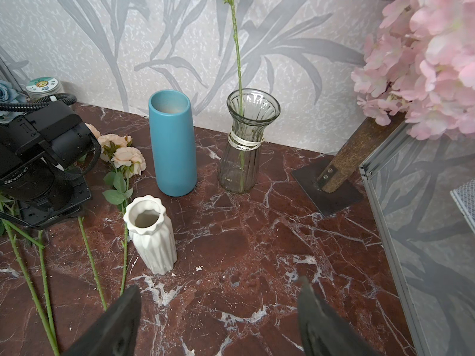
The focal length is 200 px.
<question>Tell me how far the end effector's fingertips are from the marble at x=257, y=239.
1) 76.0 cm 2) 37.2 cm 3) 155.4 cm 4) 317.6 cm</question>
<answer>2</answer>
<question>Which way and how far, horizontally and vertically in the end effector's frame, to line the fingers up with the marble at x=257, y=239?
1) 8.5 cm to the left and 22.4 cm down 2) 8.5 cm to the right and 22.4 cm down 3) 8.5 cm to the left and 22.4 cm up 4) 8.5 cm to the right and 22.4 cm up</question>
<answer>2</answer>
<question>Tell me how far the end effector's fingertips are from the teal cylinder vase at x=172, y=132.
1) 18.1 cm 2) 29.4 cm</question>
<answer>2</answer>
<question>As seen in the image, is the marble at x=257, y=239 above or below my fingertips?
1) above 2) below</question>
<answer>1</answer>
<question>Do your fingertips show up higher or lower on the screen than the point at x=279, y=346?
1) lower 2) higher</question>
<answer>2</answer>
